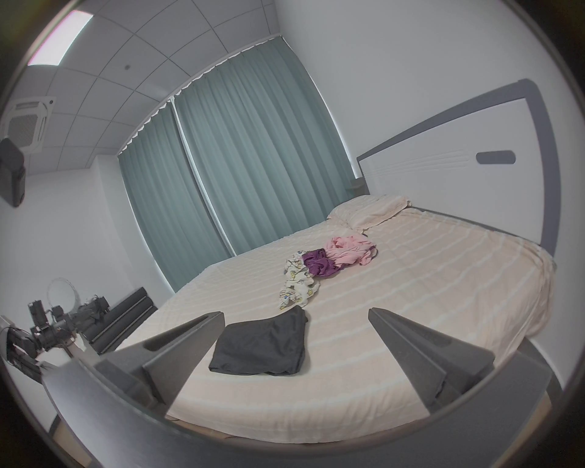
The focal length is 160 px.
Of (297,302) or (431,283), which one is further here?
(297,302)

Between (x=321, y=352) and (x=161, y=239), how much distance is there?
2.751 metres

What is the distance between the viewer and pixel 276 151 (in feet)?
5.432

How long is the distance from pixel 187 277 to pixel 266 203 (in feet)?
5.768

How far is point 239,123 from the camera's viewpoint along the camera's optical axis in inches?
62.10

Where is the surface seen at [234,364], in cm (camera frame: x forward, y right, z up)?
(34.7, -16.2, -36.2)

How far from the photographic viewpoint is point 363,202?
1.124 meters

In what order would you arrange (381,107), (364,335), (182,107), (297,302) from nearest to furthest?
(364,335) → (297,302) → (381,107) → (182,107)

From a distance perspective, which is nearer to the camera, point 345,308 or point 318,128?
point 345,308

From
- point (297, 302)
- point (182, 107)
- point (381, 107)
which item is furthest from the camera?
point (182, 107)

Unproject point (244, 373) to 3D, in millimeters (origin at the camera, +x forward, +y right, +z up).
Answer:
(322, -125, -364)

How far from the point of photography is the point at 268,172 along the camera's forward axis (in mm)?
1724

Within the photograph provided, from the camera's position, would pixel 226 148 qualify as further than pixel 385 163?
Yes

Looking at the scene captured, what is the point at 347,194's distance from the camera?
1.762 m

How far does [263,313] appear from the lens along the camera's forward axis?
0.559 m

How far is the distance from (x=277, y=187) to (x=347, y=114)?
3.420ft

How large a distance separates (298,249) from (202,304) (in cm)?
70.7

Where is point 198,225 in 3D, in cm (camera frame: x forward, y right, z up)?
(195.0, -127.7, 11.8)

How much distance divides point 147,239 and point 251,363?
2900mm

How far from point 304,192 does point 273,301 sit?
1395mm

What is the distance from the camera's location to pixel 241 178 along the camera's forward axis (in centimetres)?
175.5

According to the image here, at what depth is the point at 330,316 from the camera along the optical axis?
42.5 cm

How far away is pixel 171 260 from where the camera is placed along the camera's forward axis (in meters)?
2.131
